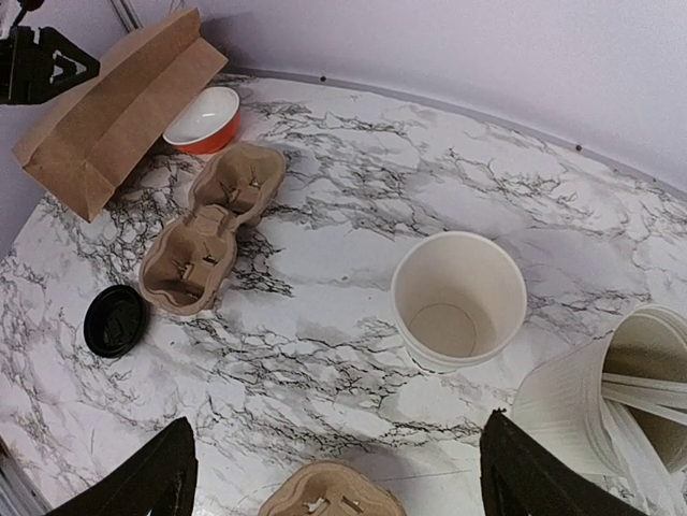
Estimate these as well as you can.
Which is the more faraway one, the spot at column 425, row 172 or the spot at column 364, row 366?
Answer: spot at column 425, row 172
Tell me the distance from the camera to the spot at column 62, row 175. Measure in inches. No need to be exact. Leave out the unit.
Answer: 14
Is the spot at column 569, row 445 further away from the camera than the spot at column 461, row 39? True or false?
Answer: false
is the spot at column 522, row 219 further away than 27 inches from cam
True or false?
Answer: false
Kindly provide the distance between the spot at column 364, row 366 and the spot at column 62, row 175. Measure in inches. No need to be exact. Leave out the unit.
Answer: 16
